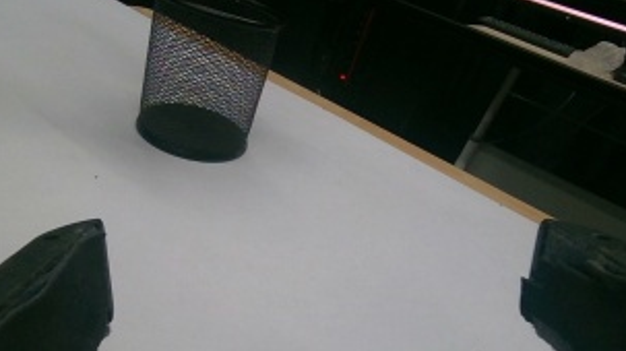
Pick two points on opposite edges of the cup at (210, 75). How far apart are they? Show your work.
Real size ≈ 7.6 cm
Endpoints: (147, 58), (261, 89)
Size in the image = √((261 - 147)² + (89 - 58)²) = 118 px
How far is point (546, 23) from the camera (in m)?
1.385
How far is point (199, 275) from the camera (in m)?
0.217
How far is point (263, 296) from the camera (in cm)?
21.9
